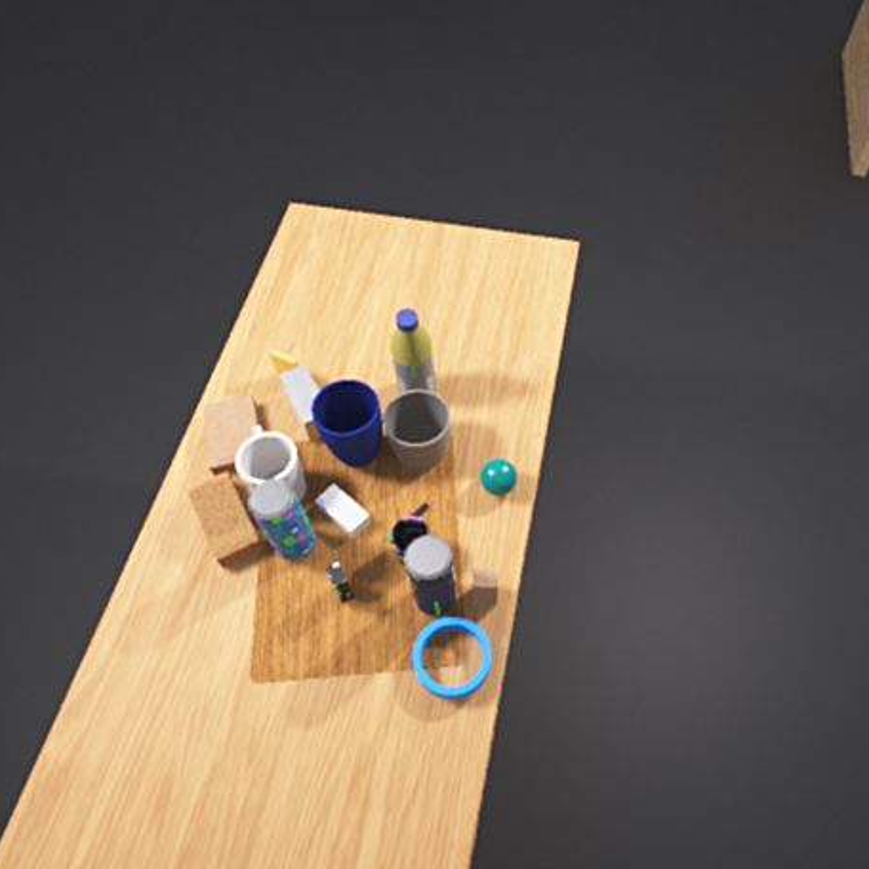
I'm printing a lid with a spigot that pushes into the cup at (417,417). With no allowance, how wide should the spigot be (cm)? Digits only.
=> 8.3
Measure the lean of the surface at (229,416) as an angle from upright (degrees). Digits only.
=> 90
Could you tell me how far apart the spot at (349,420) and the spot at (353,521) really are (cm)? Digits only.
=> 15.4
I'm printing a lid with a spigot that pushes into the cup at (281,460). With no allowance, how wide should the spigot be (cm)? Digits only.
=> 6.6
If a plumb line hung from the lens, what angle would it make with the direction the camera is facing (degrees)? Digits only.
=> 32
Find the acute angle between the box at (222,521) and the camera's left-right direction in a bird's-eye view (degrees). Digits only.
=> 62
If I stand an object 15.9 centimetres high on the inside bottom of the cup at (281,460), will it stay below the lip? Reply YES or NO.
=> NO
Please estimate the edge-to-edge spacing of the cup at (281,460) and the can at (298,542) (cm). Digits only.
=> 2.1
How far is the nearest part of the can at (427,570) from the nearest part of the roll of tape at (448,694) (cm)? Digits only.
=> 1.2
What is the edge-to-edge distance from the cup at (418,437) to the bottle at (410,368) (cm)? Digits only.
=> 2.3
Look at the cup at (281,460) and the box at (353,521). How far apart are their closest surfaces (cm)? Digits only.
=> 2.5
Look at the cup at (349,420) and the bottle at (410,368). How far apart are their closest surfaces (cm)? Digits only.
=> 5.7
